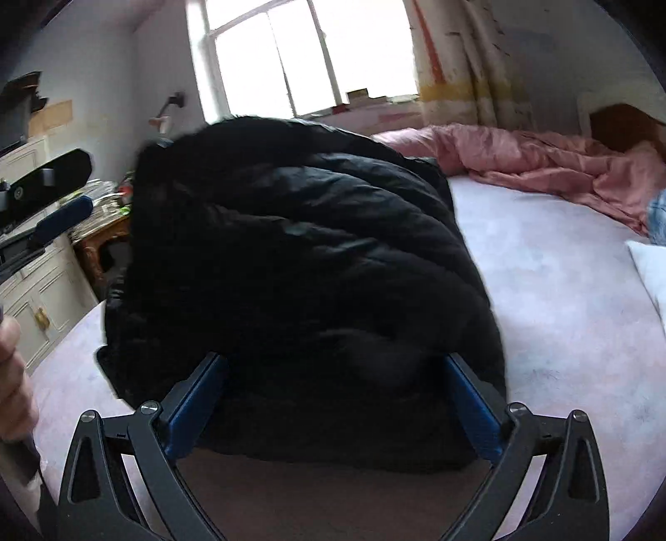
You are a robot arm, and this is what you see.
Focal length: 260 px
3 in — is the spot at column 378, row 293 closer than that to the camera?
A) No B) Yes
A

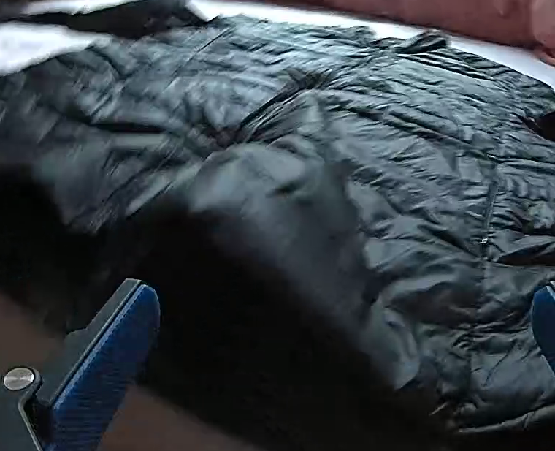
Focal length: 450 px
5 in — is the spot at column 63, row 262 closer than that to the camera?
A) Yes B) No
B

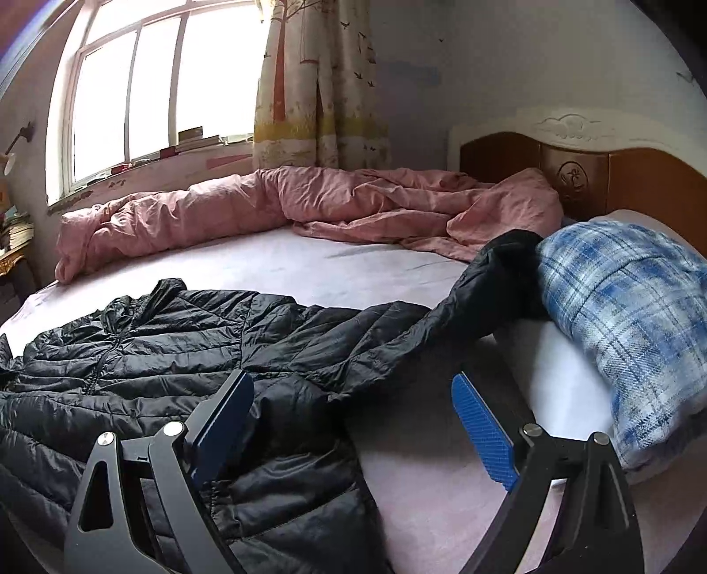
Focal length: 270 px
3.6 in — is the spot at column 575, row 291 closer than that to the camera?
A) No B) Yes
A

